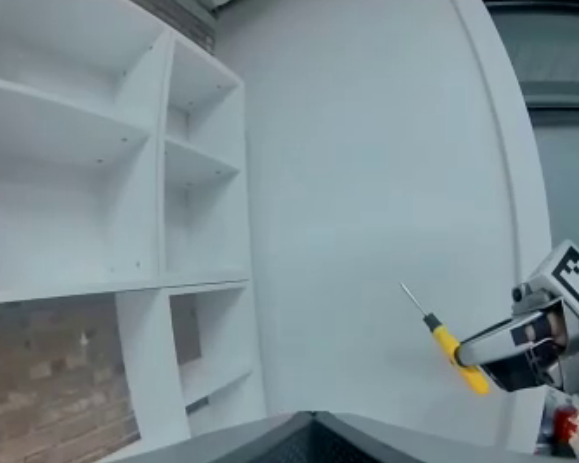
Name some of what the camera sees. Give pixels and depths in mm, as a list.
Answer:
- screwdriver (451, 347): 221 mm

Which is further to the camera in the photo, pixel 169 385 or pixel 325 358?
pixel 325 358

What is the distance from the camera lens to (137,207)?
54.8 cm

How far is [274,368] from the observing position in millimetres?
886

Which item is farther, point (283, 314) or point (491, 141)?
point (283, 314)

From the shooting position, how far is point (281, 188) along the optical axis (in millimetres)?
963

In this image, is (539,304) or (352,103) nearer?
(539,304)

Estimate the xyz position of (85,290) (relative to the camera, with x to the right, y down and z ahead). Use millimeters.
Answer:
(-347, 86, 380)

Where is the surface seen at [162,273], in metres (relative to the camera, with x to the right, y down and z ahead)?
(-0.265, 0.080, 0.514)

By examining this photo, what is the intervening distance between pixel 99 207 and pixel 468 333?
1072 mm

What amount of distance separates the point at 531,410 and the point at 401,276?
580mm

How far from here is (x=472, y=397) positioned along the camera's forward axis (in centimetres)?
56.3

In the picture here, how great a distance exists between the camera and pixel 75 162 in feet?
1.886

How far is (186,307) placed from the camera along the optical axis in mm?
855

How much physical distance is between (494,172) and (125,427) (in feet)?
4.380

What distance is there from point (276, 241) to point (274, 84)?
654mm

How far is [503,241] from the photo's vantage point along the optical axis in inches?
23.58

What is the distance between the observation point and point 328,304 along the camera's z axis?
82.1 centimetres
